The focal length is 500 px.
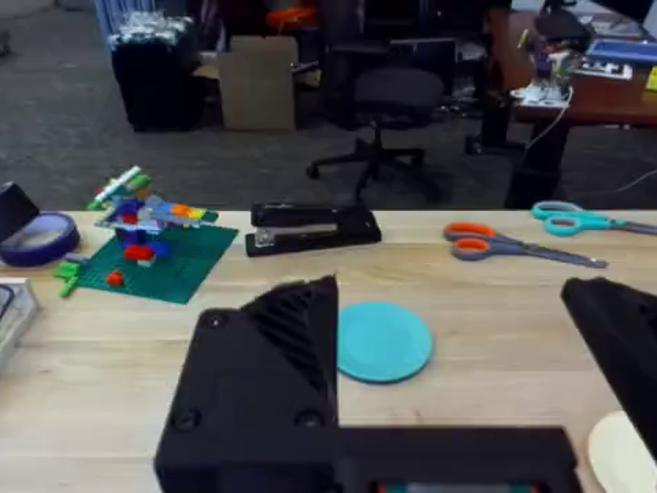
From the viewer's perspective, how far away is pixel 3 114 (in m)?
3.663

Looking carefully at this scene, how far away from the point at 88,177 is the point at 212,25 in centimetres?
147.5

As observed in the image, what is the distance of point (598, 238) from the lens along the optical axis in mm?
686

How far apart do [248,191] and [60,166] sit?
46.32 inches

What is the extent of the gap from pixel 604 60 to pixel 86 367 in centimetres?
192.8

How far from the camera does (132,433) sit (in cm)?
44.7

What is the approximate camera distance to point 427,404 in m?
0.469

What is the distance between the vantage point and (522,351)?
20.53 inches

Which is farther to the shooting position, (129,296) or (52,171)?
(52,171)

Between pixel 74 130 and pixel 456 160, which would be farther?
pixel 74 130

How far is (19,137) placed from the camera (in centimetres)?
331.1

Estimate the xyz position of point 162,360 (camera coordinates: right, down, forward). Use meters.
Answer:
(-0.171, 0.118, 0.515)

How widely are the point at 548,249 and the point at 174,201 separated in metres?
2.232

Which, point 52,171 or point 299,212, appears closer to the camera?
point 299,212

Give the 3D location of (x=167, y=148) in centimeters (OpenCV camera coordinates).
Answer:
(-100.3, -61.1, 314.1)

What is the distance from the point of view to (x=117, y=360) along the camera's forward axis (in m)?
0.516

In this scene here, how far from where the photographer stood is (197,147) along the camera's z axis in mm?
3154

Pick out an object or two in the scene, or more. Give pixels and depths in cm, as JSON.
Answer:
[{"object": "yellow plate", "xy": [617, 452], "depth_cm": 42.7}, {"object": "teal plate", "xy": [382, 340], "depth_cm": 53.0}]
